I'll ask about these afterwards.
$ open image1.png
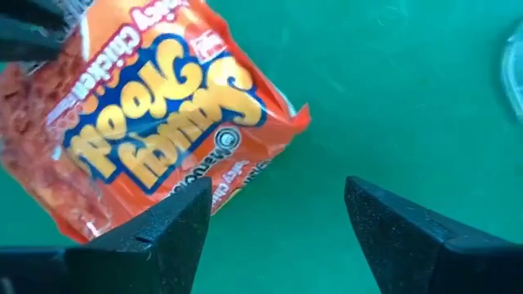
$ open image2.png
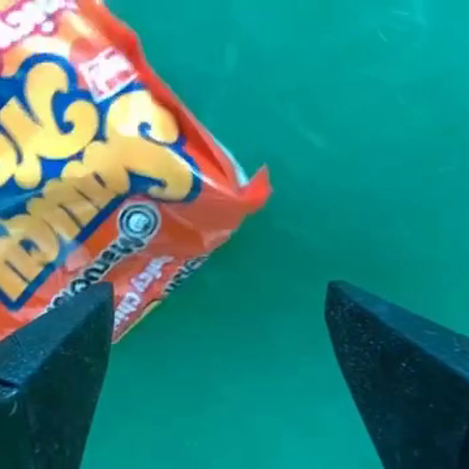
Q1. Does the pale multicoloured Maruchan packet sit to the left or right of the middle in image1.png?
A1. left

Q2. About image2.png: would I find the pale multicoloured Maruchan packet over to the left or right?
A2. left

